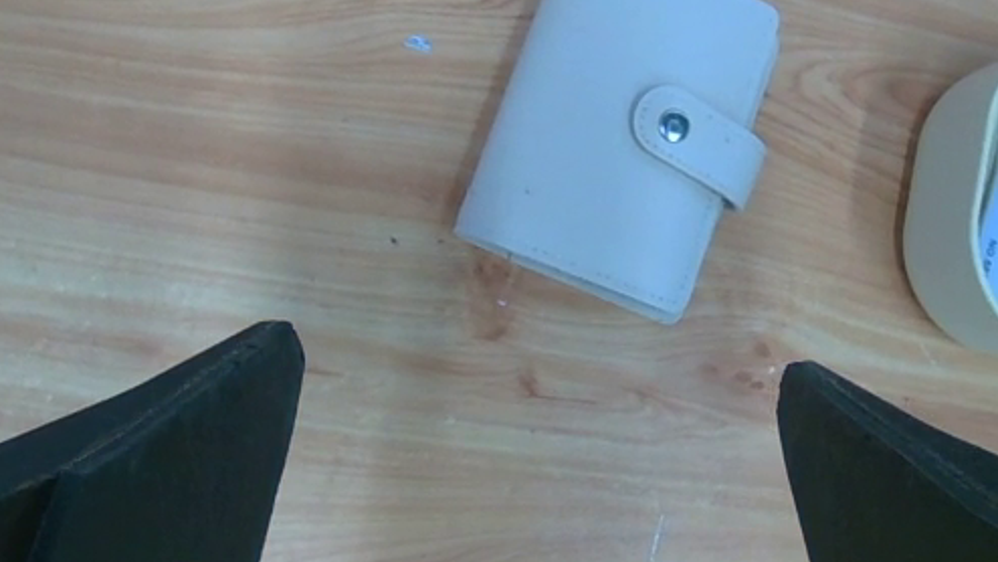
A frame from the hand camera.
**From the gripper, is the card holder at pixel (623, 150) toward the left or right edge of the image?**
right

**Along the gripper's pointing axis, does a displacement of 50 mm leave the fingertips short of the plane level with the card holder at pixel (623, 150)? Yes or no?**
yes

